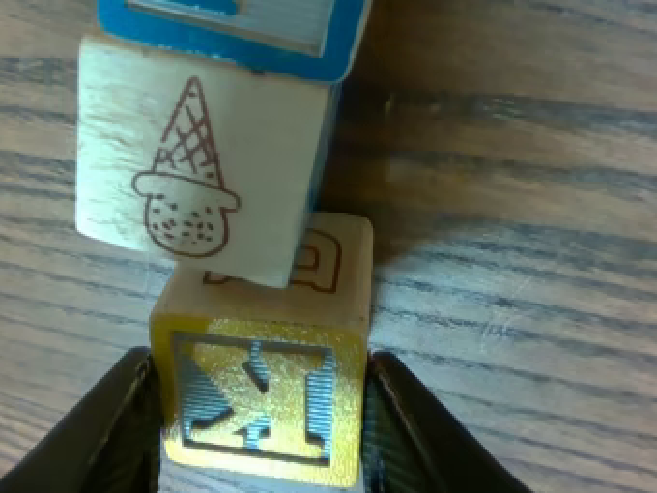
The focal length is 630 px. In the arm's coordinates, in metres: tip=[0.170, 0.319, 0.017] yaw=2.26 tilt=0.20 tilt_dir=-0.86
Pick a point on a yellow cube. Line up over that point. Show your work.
Yellow cube: at (256, 345)
Where the gripper would land: (259, 386)
Gap right in the picture ≈ 0.000 m
Gap up in the picture ≈ 0.011 m
Picture right, in the arm's axes = (cos(yaw), sin(yaw)) = (cos(2.26), sin(2.26)) = (-0.636, 0.772)
Picture up, in the arm's axes = (-sin(yaw), cos(yaw)) = (-0.772, -0.636)
Move = gap right · picture right + gap up · picture up = 0.000 · (-0.636, 0.772) + 0.011 · (-0.772, -0.636) = (-0.008, -0.007) m
Goal = tip + move = (0.170, 0.319) + (-0.008, -0.007) = (0.162, 0.312) m
Length of the move = √((-0.008)² + (-0.007)²) = 0.011 m
Already lined up (within 0.02 m)? 0.011 < 0.02, so yes
